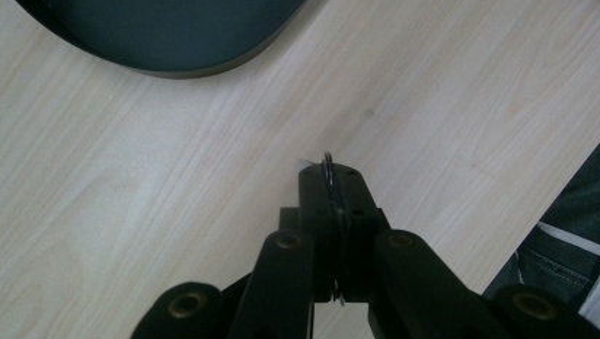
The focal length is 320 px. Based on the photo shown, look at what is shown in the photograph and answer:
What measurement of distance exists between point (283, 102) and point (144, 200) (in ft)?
0.327

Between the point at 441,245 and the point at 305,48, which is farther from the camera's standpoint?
the point at 441,245

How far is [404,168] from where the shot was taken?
206 mm

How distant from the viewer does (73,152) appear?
173 mm

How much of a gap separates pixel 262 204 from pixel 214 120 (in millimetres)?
58

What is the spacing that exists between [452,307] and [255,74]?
15.9 cm

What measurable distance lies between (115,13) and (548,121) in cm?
28.0

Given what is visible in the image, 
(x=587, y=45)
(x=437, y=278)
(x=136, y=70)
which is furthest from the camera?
(x=587, y=45)

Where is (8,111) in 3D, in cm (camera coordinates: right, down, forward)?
(-15.6, -3.1, 16.5)

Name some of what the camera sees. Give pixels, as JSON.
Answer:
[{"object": "thin metal ring", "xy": [326, 168]}]

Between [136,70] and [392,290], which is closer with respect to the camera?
[392,290]

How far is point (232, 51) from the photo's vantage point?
0.179 meters

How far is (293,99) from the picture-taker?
0.188 m

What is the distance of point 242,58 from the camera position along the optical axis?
17.1cm

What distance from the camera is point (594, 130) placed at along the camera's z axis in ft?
0.738

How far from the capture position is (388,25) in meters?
0.190

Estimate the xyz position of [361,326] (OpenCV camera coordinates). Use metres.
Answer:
(0.043, 0.109, 0.219)

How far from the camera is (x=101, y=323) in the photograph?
0.191 m
